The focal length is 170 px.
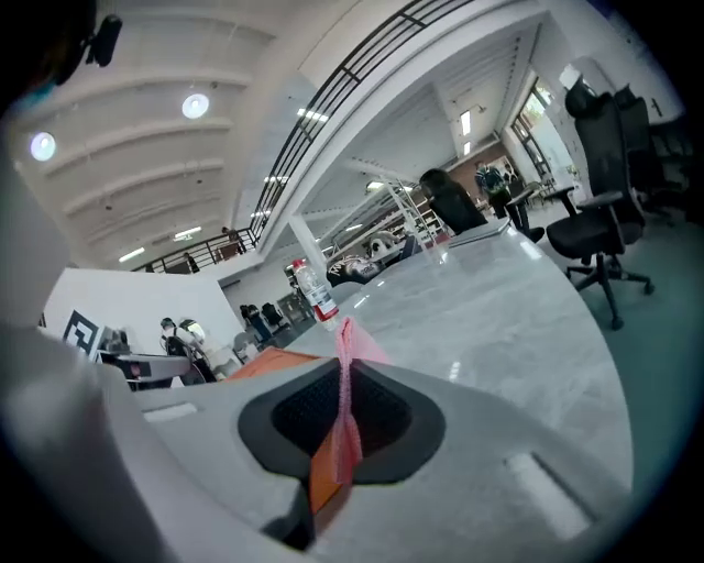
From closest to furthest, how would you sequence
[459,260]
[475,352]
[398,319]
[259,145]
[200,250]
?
[475,352] < [398,319] < [459,260] < [259,145] < [200,250]

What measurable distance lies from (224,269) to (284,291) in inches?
83.29

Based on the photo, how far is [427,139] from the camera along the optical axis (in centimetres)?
295.8

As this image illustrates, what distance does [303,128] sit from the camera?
2352 mm

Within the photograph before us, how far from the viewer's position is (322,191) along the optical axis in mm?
3524

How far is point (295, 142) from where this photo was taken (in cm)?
259.9

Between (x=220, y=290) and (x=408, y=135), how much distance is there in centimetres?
492.3

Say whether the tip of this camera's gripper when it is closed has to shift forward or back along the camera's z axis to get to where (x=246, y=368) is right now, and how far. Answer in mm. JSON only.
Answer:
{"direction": "forward", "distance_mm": 144}

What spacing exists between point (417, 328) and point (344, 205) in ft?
17.329

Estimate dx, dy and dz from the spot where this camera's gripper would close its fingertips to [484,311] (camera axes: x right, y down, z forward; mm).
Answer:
(192, -6, 81)

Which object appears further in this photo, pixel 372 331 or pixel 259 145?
pixel 259 145

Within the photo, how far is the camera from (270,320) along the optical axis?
5.106m

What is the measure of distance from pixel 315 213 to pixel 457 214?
3984 mm

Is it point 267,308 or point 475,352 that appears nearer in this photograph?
point 475,352

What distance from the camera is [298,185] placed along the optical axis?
110.88 inches

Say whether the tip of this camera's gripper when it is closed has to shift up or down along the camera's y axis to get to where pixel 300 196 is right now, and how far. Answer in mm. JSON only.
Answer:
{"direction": "up", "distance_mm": 1585}

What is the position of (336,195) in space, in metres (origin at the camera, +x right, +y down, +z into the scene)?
(-0.311, -2.112, 4.015)

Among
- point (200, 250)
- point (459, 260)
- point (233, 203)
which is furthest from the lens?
point (233, 203)

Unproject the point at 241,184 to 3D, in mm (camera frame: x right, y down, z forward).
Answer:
(-3412, -2986, 4390)

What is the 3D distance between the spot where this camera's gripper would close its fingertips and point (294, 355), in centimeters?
13.9

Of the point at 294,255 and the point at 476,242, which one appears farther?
the point at 294,255

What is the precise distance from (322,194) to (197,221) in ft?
20.672

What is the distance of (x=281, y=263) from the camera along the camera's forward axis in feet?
19.100

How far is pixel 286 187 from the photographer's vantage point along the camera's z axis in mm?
2915

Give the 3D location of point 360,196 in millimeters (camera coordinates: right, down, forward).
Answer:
(374, -2519, 4862)

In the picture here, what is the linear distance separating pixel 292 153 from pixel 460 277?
3.990 m

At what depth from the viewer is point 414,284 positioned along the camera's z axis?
1.503 ft
